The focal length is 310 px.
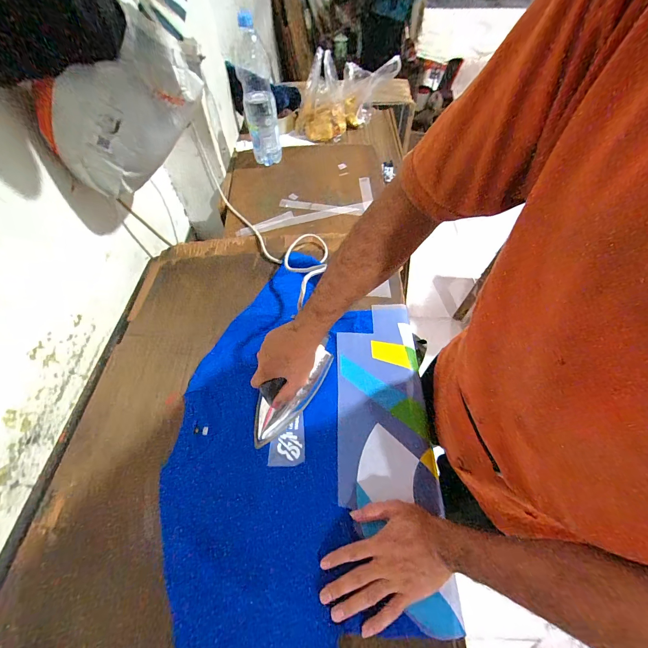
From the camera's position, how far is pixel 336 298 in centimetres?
41.9

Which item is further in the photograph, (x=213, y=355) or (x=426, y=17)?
(x=426, y=17)

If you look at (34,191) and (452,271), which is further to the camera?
(452,271)

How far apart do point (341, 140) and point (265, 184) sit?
342 millimetres

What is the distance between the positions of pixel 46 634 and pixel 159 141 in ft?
2.484

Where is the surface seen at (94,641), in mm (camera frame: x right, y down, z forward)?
(-297, 411, 404)

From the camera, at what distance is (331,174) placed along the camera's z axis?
0.954 m

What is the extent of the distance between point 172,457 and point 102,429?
0.145 meters

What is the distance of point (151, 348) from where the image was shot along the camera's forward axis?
25.83 inches

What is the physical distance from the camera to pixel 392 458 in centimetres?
71.5

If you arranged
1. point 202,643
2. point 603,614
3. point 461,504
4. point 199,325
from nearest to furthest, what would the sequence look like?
point 603,614
point 202,643
point 461,504
point 199,325

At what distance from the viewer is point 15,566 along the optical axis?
441 mm

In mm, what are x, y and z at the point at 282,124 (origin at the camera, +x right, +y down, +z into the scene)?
(-146, -704, 1101)

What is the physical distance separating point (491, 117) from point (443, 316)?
4.848ft

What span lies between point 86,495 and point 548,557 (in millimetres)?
634

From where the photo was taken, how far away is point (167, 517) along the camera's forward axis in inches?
19.21

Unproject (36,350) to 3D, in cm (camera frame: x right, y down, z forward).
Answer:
(-50.6, 4.6, 54.8)

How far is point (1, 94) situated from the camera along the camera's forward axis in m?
0.453

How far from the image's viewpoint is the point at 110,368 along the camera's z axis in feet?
2.036

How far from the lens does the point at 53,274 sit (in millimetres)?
586

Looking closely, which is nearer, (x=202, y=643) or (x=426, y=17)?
(x=202, y=643)

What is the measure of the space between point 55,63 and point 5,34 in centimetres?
4.9

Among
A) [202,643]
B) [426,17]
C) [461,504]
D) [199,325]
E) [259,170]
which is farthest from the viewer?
[426,17]
